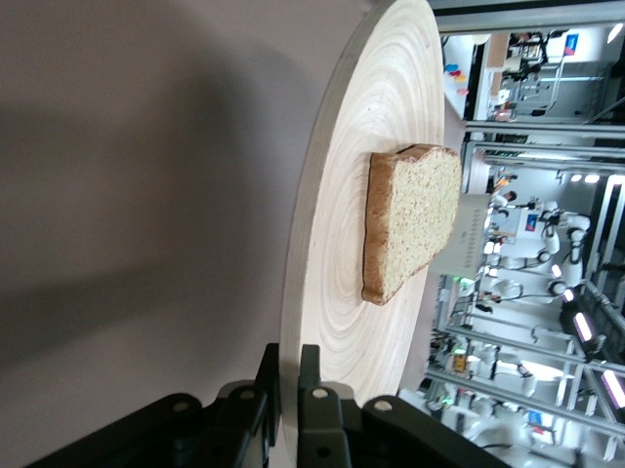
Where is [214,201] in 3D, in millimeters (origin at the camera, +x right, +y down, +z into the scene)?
(-79, -29, 297)

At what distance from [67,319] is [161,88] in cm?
14.8

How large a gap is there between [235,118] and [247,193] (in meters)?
0.07

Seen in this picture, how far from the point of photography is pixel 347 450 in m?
0.09

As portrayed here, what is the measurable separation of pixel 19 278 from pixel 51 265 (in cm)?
1.5

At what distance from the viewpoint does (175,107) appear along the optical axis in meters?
0.25

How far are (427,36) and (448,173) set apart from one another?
0.345 ft

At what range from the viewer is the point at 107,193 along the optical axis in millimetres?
215

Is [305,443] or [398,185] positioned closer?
[305,443]

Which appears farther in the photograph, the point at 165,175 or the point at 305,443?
the point at 165,175

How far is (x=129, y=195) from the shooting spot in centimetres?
22.8

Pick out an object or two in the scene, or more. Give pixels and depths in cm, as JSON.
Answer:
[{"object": "slice", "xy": [410, 222], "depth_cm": 26.2}]

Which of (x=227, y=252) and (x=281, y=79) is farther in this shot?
(x=281, y=79)

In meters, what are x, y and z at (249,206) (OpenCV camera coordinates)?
(-0.059, -0.029, 0.340)

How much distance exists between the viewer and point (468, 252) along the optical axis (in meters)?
1.07

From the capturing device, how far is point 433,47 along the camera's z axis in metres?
0.25

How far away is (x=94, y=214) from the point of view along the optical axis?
0.21 m

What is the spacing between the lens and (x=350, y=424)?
11.0cm
